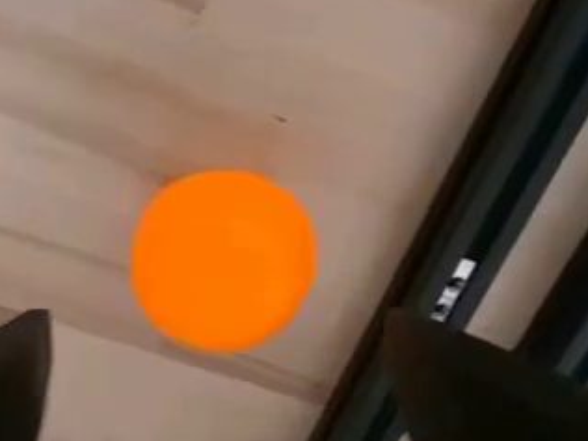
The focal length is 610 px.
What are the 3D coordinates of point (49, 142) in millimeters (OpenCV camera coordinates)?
(-77, -25, 181)

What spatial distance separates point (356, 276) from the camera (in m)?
0.216

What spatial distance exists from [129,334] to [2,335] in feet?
0.407

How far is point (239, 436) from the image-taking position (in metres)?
0.226

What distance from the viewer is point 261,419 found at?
226 mm

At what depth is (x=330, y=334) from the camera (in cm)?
22.1

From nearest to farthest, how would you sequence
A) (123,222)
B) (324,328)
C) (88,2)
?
(88,2) → (123,222) → (324,328)

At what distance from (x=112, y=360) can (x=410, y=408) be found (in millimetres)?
133

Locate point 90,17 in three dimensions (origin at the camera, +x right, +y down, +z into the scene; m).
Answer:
(-0.060, -0.061, 0.173)

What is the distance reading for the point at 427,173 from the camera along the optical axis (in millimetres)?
210

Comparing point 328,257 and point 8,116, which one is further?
point 328,257

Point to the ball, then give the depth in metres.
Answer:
(226,259), 0.162 metres

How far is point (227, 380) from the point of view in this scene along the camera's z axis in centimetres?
21.8

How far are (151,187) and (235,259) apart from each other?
48mm

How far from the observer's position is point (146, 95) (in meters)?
0.183

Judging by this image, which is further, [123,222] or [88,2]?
[123,222]

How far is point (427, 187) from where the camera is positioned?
211mm

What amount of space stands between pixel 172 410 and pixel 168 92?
0.376ft
